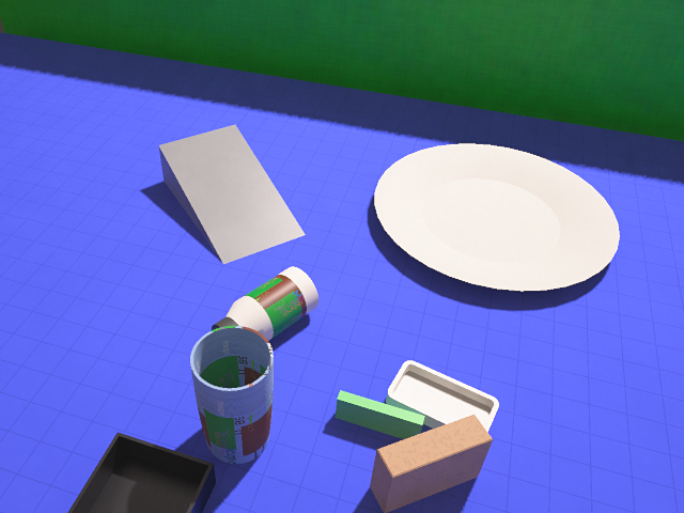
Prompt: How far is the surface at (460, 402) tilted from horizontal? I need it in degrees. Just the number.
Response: 0

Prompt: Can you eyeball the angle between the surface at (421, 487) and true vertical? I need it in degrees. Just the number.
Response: 0

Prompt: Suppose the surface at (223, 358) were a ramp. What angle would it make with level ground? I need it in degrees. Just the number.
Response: 89

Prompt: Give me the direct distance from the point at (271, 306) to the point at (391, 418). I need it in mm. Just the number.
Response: 133

